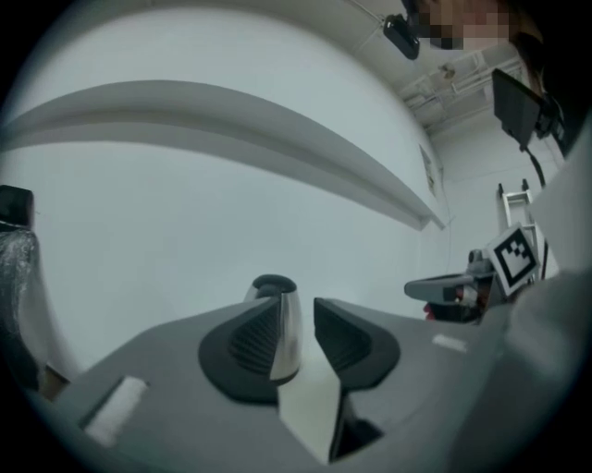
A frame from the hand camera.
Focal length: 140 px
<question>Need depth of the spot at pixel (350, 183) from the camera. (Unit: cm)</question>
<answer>61.3 cm</answer>
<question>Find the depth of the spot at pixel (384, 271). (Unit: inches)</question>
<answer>27.9 in</answer>
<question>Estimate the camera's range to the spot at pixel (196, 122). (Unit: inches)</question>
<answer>13.2 in</answer>
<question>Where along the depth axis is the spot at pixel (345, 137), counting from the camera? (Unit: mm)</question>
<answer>407 mm</answer>
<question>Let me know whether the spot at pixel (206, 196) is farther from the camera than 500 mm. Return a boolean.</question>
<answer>false</answer>
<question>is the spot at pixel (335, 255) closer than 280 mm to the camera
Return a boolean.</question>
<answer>false</answer>
